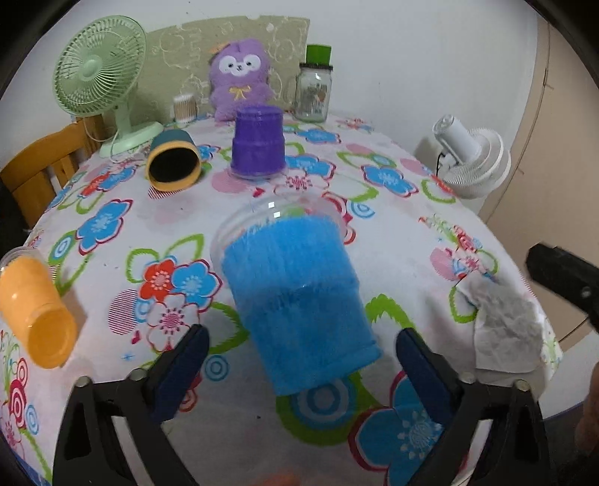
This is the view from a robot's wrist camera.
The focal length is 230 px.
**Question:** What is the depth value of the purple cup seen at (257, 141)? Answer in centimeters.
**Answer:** 21.5 cm from the camera.

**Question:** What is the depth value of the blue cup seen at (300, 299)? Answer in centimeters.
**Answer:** 8.8 cm from the camera.

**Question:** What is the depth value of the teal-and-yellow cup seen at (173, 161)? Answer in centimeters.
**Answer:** 24.3 cm from the camera.

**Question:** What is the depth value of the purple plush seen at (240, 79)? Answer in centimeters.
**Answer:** 36.1 cm from the camera.

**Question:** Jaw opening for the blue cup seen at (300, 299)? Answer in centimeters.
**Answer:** Close to 5.6 cm.

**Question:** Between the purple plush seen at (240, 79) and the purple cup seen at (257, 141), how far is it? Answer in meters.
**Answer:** I get 0.309 m.

